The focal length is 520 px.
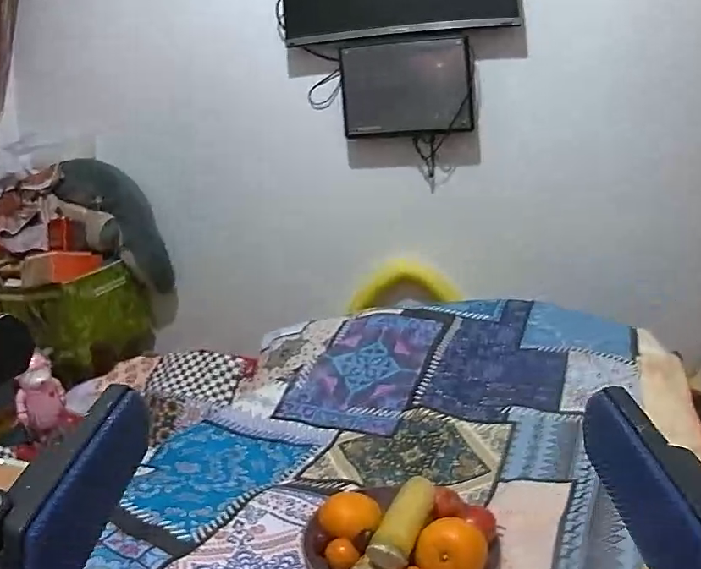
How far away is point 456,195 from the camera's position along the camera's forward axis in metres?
1.571

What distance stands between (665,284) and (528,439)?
3.859 ft

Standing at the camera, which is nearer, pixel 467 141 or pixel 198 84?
pixel 467 141

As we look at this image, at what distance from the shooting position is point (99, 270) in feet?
5.397

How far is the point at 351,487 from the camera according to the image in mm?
573

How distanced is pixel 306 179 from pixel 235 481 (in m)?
1.205

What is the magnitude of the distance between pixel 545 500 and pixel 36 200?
1.924 meters

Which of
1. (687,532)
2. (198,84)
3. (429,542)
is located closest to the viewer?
(687,532)

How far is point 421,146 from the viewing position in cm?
155.4

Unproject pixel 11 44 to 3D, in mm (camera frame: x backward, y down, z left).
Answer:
(-1763, -1019, 1498)

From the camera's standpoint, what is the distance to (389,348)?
848mm

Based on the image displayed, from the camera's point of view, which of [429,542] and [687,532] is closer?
[687,532]

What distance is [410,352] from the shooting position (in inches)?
32.79

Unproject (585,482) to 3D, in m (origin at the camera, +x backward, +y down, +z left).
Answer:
(-0.522, 0.228, -0.263)

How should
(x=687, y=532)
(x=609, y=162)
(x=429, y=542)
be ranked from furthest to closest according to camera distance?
(x=609, y=162) → (x=429, y=542) → (x=687, y=532)

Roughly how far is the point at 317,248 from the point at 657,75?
1.236 m

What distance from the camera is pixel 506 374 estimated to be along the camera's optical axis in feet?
2.478

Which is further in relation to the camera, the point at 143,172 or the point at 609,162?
the point at 143,172

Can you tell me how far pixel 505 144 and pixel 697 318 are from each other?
885 mm

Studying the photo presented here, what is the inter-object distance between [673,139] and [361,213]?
1.029 metres

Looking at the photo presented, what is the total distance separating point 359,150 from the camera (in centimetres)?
160.1

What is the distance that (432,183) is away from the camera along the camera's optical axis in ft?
5.179

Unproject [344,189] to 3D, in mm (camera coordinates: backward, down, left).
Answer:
(-1648, -300, 18)
